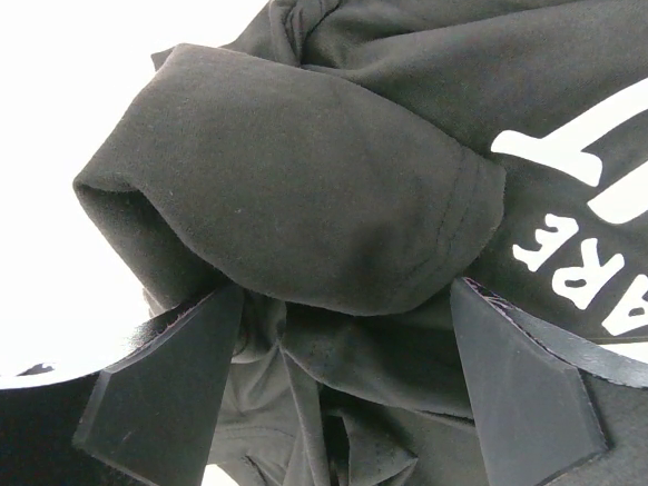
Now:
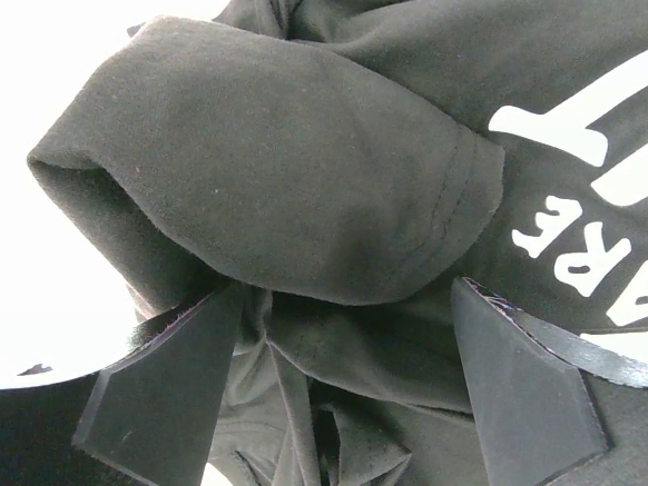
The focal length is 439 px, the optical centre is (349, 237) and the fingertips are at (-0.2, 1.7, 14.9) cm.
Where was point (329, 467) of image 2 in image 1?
[338, 471]
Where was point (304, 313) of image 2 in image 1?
[316, 323]
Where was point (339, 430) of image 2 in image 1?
[348, 435]
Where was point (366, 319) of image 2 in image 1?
[375, 329]
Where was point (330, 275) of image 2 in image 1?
[341, 287]
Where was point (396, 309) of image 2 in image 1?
[404, 320]
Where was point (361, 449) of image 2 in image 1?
[369, 454]
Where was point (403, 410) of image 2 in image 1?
[410, 416]
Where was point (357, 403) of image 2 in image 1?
[366, 409]
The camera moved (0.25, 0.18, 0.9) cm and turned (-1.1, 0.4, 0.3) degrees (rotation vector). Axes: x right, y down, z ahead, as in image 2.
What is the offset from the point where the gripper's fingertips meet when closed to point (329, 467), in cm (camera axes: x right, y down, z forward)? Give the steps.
Same point in image 1: (338, 471)
Lens distortion: small
Without the rotation = (338, 471) rotated by (1.1, -0.4, -0.3) degrees = (336, 460)
Parallax in x = 336 - 329 = 7 px, too small to triangulate
Estimated depth ≈ 16.4 cm
Right of the camera = (x - centre x) · depth / focal length = (329 - 349) · 16.4 / 439 = -0.7 cm
Down from the camera = (y - centre y) · depth / focal length = (467 - 237) · 16.4 / 439 = 8.6 cm
From the fingertips = (right, down, depth) - fingertips = (-0.7, 8.6, 16.4) - (-0.2, 1.7, 14.9) = (-0.5, 6.9, 1.5) cm
Between the fingers? no
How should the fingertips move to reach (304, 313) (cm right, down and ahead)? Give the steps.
Same point in image 1: (316, 323)
Lens distortion: small
Without the rotation = (316, 323) rotated by (1.1, -0.4, -0.3) degrees = (313, 315)
Parallax in x = 313 - 304 = 9 px, too small to triangulate
Estimated depth ≈ 14.7 cm
Right of the camera = (x - centre x) · depth / focal length = (304 - 349) · 14.7 / 439 = -1.5 cm
Down from the camera = (y - centre y) · depth / focal length = (313 - 237) · 14.7 / 439 = 2.5 cm
From the fingertips = (right, down, depth) - fingertips = (-1.5, 2.5, 14.7) - (-0.2, 1.7, 14.9) = (-1.3, 0.8, -0.2) cm
Between the fingers? yes
